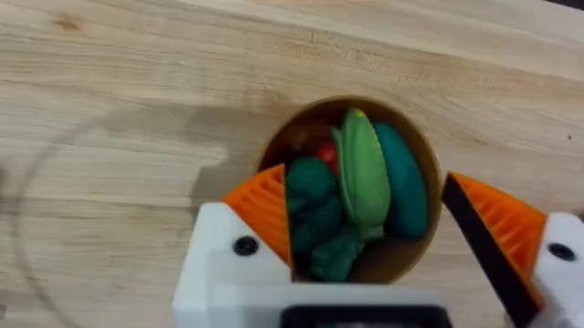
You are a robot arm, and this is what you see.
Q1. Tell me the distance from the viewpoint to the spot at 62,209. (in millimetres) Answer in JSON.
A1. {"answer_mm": 274}

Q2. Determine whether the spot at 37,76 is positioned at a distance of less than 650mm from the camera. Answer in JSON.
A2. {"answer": true}

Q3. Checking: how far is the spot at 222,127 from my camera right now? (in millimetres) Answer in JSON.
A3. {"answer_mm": 304}

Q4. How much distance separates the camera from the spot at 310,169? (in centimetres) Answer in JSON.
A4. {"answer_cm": 21.7}

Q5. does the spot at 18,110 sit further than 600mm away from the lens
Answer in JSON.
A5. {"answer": false}

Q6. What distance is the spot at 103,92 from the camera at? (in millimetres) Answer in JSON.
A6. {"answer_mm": 283}

